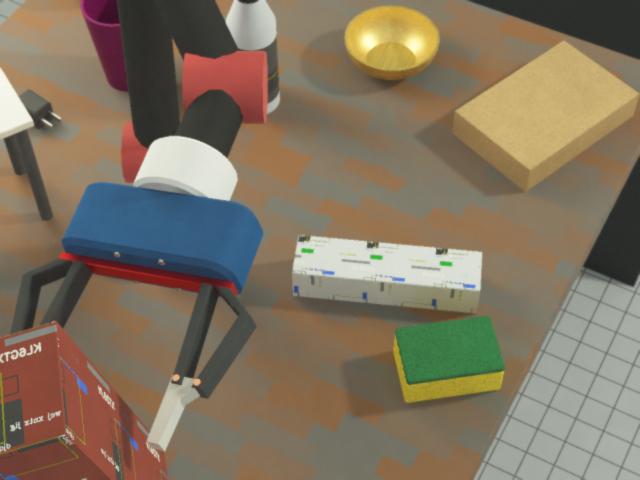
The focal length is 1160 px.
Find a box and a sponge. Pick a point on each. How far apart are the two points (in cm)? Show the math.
Box: at (387, 274), depth ≈ 109.2 cm
Sponge: at (448, 359), depth ≈ 103.5 cm
Difference in the image plane ≈ 9.0 cm
Depth difference = 109.2 - 103.5 = 5.7 cm
Distance = √(difference in the image plane² + depth difference²) = √(9.0² + 5.7²) = 10.7 cm
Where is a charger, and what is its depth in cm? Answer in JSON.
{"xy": [38, 109], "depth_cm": 124.4}
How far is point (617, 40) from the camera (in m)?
1.694
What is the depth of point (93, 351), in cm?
108.9
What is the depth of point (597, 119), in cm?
121.6
